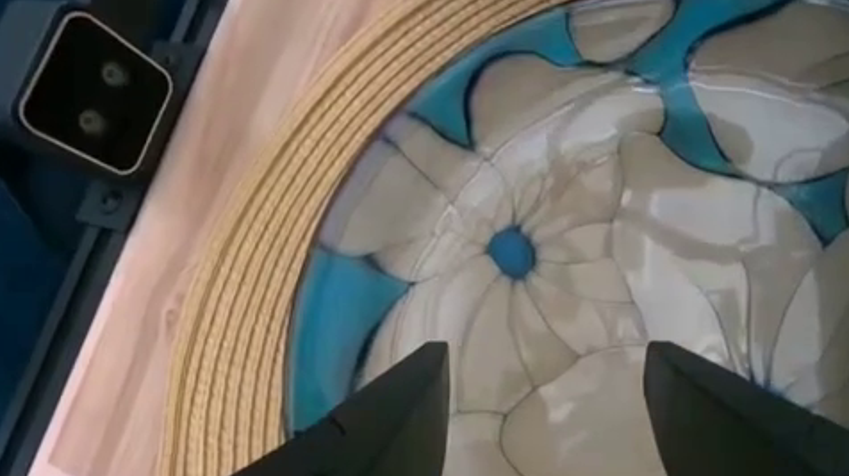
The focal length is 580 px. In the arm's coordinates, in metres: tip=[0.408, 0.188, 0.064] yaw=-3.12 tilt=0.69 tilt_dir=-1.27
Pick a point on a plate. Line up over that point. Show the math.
Plate: pixel (525, 279)
Where the gripper would land: (572, 387)
Offset right in the image ≈ -0.011 m
Offset up in the image ≈ 0.030 m
Image right, in the arm's axes = (cos(yaw), sin(yaw)) = (cos(-3.12), sin(-3.12)) = (-1.000, -0.022)
Image up, in the arm's axes = (-sin(yaw), cos(yaw)) = (0.022, -1.000)
Move = offset right * image right + offset up * image up = -0.011 * (-1.000, -0.022) + 0.030 * (0.022, -1.000) = (0.012, -0.030) m
Target = tip + move = (0.408, 0.188) + (0.012, -0.030) = (0.420, 0.158) m
Length of the move = sqrt(0.012^2 + (-0.030)^2) = 0.032 m
Lined up already (within 0.02 m)? 0.032 >= 0.02, so no
